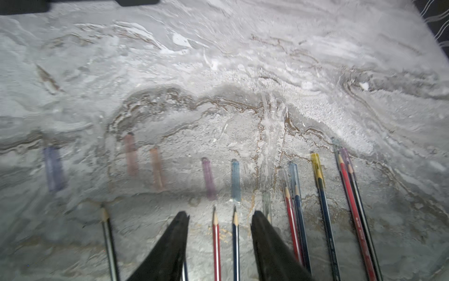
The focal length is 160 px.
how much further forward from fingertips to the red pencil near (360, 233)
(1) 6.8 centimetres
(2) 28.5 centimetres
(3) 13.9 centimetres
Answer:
1
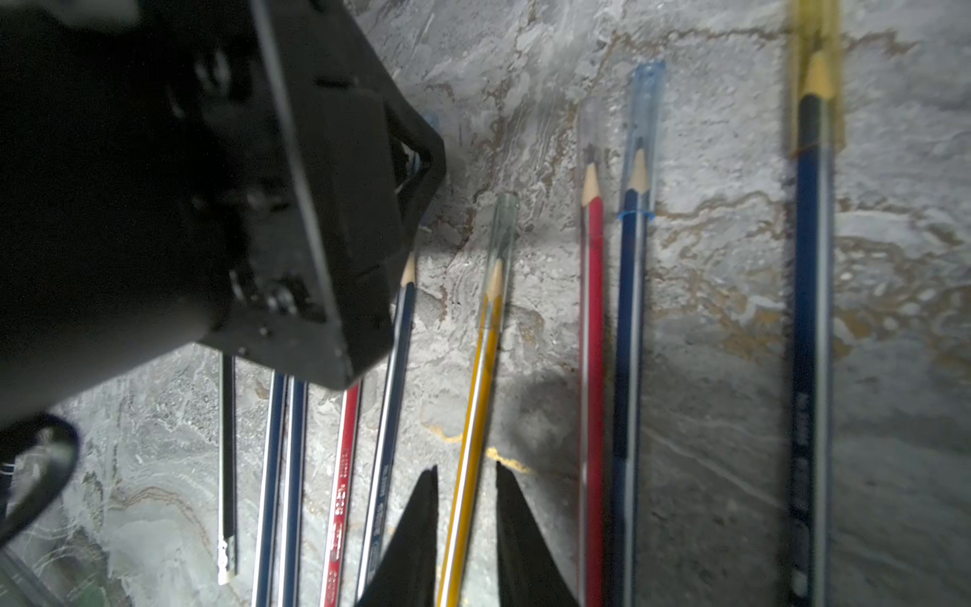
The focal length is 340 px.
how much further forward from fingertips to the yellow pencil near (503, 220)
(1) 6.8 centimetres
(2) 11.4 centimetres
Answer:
1
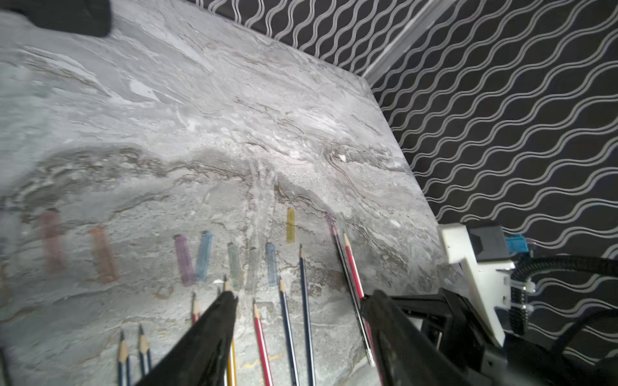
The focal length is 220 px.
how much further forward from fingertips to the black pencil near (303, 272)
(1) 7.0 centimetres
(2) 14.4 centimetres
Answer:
2
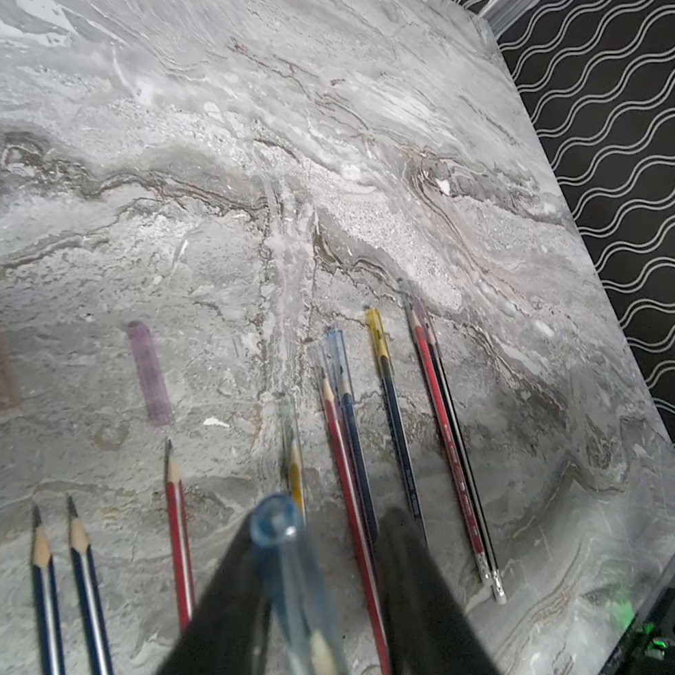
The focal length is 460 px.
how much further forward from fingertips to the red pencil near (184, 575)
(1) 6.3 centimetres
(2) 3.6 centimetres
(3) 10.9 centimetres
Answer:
1
